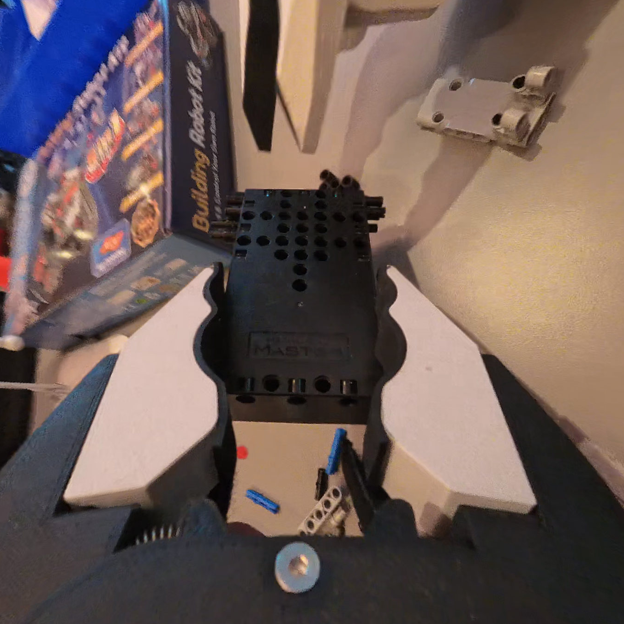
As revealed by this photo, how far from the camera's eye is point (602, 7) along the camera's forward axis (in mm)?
157

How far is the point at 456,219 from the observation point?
18.0 centimetres

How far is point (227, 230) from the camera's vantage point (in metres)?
0.168

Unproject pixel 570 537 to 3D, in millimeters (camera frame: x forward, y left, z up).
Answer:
(58, -39, -34)

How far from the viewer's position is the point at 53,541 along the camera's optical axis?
5.5cm

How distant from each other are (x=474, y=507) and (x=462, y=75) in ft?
0.667

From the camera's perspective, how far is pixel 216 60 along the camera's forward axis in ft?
0.996

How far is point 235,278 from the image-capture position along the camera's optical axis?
5.47 inches

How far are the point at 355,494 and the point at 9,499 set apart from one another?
0.478 feet

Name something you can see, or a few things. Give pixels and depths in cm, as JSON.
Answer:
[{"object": "black perforated block", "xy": [299, 297], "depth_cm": 13.4}]

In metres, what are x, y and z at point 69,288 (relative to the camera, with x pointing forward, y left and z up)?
(0.299, 0.200, 0.020)

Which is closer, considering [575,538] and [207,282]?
[575,538]

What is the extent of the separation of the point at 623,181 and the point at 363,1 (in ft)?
0.381

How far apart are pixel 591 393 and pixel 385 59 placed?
20.3 centimetres

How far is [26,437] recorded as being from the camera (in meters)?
1.085

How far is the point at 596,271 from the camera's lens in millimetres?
146
